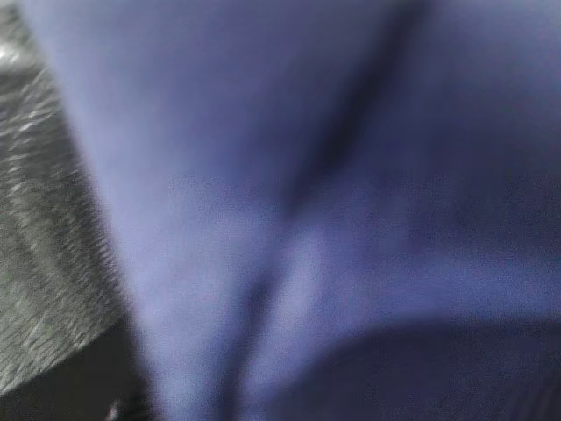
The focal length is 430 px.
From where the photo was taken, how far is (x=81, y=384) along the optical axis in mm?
65

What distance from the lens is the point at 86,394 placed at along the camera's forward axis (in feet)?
0.204
